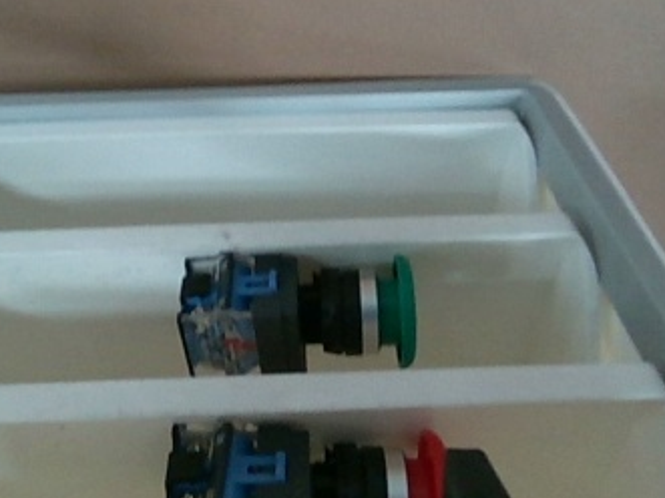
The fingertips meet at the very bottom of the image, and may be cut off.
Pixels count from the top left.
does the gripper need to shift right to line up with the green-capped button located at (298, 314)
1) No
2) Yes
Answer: 2
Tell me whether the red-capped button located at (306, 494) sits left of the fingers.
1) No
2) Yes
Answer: 1
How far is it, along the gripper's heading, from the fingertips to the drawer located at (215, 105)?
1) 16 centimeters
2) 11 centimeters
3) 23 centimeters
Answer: 1
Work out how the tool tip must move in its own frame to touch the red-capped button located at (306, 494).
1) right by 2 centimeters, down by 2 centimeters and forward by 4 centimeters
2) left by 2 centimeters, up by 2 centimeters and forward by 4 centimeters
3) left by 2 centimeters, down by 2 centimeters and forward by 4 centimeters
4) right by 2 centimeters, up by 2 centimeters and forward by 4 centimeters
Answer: 1
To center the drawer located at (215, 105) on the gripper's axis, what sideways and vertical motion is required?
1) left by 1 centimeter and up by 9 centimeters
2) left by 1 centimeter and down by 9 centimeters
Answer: 1
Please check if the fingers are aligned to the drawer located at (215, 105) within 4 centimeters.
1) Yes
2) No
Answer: 2
